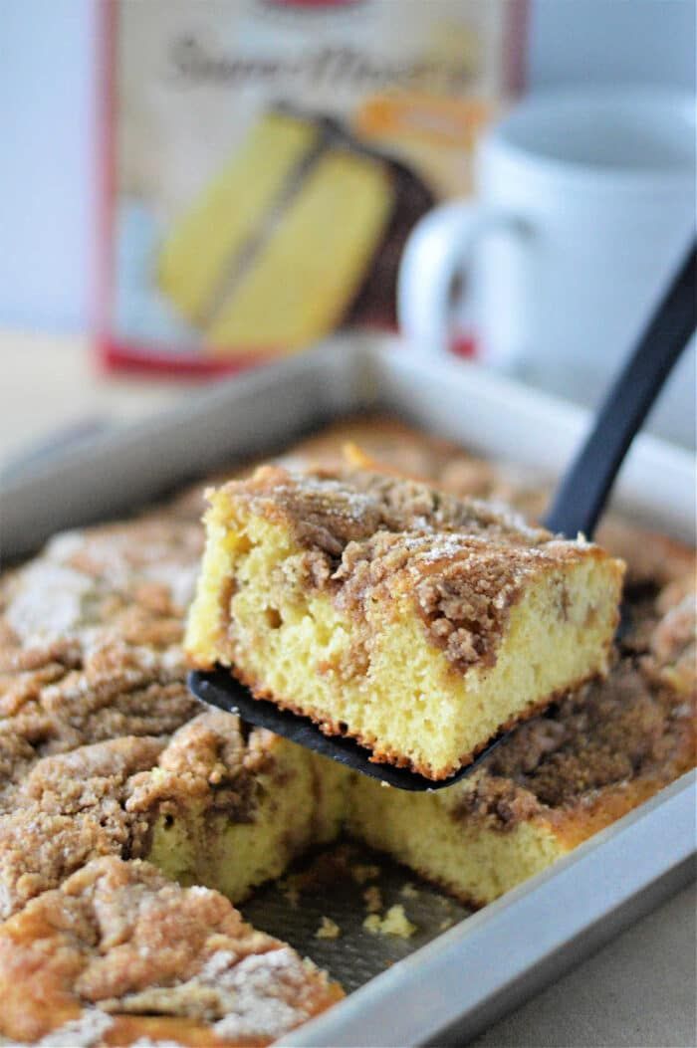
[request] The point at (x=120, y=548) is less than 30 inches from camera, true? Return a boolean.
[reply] True
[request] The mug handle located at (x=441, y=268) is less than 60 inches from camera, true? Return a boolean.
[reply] True
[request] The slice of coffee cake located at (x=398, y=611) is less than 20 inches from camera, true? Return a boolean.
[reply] True
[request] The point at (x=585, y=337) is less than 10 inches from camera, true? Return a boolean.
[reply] False
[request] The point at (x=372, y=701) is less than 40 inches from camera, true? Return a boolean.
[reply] True
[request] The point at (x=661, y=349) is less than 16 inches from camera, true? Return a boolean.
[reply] False
